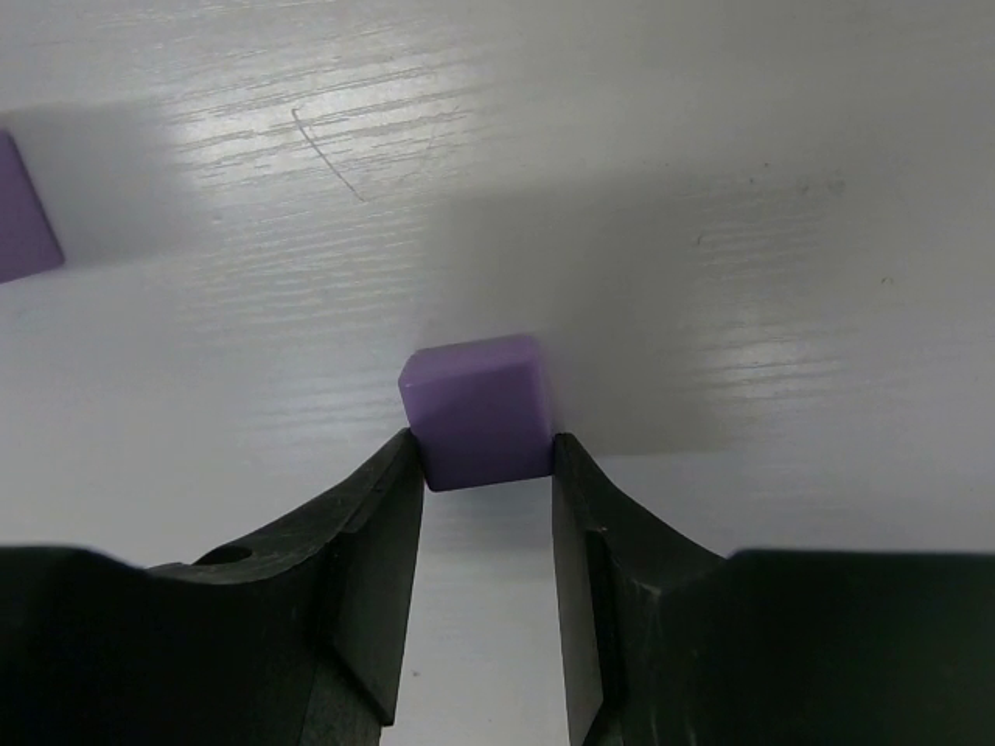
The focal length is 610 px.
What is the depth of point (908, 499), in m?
0.152
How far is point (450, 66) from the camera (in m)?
0.117
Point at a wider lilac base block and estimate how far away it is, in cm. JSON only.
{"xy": [28, 247], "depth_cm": 13.1}
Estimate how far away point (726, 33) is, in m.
0.112
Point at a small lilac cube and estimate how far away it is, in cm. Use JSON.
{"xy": [474, 395], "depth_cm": 12.9}
